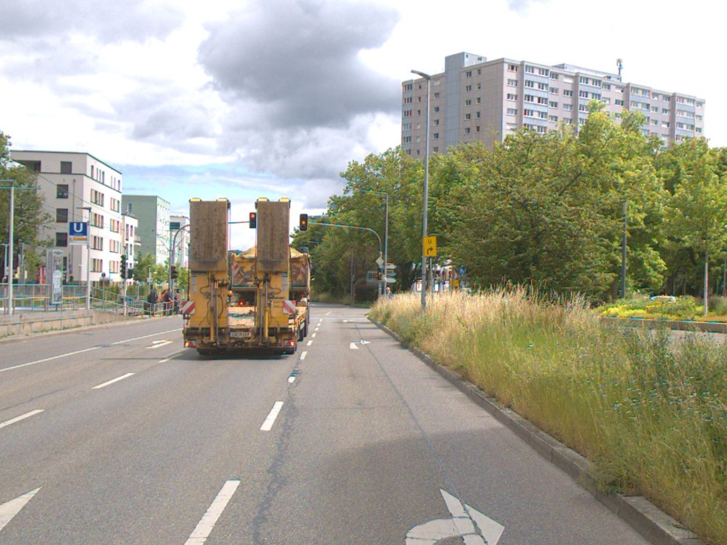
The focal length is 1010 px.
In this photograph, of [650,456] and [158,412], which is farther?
[158,412]

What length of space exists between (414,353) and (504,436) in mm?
14217

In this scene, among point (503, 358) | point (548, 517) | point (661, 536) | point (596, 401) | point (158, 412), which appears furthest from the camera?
point (503, 358)

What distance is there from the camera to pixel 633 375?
32.2ft

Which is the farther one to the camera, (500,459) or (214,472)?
(500,459)

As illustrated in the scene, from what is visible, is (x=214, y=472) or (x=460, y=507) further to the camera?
(x=214, y=472)

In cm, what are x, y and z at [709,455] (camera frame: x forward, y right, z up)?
(650, 226, -114)

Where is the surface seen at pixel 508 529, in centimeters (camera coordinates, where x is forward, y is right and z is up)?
(655, 95, -160)

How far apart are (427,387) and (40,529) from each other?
10152mm

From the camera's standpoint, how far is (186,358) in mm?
23442

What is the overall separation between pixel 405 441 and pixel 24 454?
3.73 meters

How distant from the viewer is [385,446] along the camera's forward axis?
10.0m

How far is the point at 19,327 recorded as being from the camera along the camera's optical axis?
32265 mm

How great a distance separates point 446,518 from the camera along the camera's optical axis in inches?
273

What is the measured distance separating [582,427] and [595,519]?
2056mm

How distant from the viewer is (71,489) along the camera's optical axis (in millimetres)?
7822

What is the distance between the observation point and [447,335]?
68.0 feet

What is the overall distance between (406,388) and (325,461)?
7.39 m

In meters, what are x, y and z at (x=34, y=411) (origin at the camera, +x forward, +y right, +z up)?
(13.01, -4.21, -1.70)

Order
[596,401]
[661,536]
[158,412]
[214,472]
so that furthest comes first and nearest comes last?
[158,412], [596,401], [214,472], [661,536]

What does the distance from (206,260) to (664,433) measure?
1645 cm

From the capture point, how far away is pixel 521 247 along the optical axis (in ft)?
107

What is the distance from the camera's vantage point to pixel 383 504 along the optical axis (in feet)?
23.9
